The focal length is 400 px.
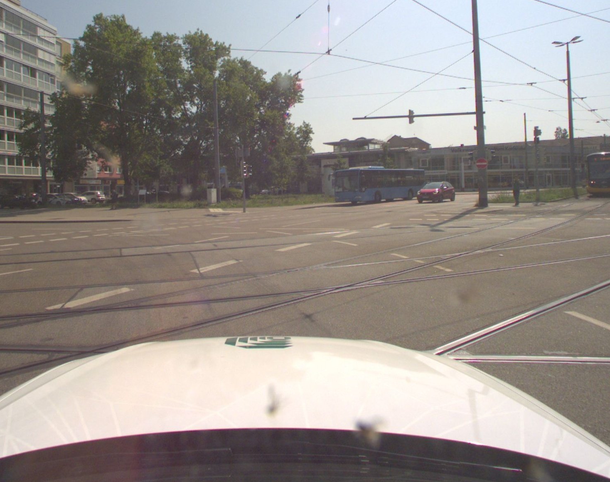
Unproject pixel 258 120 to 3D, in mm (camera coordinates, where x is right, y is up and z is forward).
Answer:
(-5905, 14815, 48433)

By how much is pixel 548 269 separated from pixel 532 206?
59.0 ft

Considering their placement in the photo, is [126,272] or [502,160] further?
[502,160]

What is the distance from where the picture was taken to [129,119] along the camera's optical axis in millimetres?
42407

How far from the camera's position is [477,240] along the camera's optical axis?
1107 cm

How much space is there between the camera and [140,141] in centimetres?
5034

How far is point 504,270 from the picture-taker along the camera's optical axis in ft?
24.3

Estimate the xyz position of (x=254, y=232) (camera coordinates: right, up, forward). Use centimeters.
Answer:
(-172, 28, 1331)

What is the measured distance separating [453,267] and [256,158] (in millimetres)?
42031

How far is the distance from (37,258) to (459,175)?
74.7m

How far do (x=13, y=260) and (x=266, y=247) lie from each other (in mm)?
5927

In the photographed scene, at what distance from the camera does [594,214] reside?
1797cm

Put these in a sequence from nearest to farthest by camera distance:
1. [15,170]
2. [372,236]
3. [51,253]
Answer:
[51,253], [372,236], [15,170]

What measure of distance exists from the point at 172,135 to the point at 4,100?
19.2 m

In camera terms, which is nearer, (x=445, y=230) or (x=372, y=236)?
(x=372, y=236)

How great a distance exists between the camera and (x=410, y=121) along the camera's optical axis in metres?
25.9

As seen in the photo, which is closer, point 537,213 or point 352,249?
point 352,249

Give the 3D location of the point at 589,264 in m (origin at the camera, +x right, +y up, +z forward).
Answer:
(4.89, -0.34, 7.87)

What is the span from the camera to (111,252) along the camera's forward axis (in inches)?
377

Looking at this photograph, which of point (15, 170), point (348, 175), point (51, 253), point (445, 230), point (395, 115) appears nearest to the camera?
point (51, 253)

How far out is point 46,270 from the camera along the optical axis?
24.6ft

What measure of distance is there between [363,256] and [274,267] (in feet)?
6.82

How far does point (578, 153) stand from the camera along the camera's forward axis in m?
40.4
